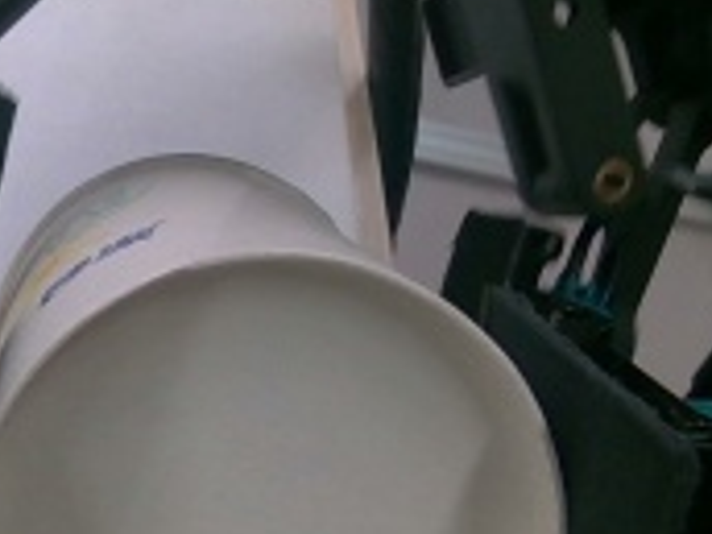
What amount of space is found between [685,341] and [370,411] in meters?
1.122

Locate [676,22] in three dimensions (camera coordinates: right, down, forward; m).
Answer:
(0.040, -0.031, 0.130)

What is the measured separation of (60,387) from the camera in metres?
0.075

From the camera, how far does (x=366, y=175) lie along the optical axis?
0.303 m

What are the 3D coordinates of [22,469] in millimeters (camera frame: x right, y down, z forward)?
(-29, 18, 74)

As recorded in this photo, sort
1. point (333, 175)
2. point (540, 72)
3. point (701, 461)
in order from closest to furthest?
1. point (701, 461)
2. point (540, 72)
3. point (333, 175)

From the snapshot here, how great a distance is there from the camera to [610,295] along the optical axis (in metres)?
0.132

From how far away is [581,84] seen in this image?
0.408 feet

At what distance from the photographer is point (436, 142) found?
1244mm

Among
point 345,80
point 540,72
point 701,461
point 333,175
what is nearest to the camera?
point 701,461

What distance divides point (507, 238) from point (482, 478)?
0.052 meters

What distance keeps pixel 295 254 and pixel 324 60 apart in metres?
0.272

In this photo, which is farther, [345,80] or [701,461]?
[345,80]

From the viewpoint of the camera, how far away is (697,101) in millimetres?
131

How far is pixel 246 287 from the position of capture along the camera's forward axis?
0.252 feet

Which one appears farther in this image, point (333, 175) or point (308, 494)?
point (333, 175)

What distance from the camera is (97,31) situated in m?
0.313

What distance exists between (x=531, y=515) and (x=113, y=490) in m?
0.038

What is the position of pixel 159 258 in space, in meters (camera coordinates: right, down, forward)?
(-0.017, -0.001, 0.078)

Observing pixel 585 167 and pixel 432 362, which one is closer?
pixel 432 362

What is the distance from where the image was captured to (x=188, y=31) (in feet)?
1.076

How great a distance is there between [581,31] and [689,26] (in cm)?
1.4

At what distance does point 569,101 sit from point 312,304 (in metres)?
0.059
